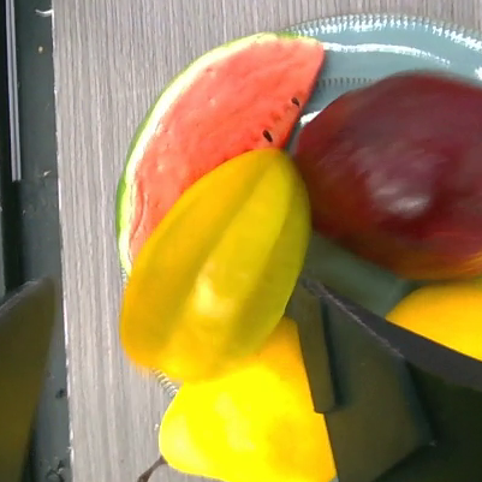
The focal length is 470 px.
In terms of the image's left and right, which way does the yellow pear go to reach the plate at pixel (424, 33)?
right

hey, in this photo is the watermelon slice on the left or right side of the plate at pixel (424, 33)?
left

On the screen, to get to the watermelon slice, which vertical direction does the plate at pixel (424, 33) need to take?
down

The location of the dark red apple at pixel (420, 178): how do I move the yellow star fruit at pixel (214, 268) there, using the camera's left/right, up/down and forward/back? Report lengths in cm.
6.7 to the right, 3.0 up, 0.5 back

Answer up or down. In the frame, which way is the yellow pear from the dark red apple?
down

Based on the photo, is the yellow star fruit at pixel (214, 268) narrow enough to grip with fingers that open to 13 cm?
Yes.

